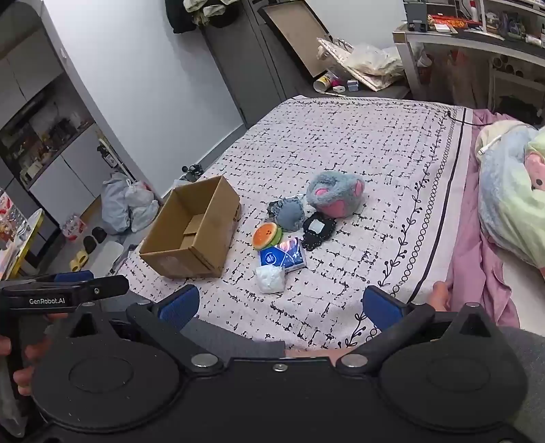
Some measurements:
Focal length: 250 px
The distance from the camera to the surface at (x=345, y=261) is 38.4 centimetres.
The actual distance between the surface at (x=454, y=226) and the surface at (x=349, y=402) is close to 42.4 centimetres.
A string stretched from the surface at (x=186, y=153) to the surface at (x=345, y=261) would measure 156.0 centimetres.
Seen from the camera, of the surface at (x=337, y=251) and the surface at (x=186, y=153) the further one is the surface at (x=186, y=153).
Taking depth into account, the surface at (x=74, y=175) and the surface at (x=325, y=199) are 260.6 centimetres apart.
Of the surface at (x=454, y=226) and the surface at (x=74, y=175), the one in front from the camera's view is the surface at (x=454, y=226).
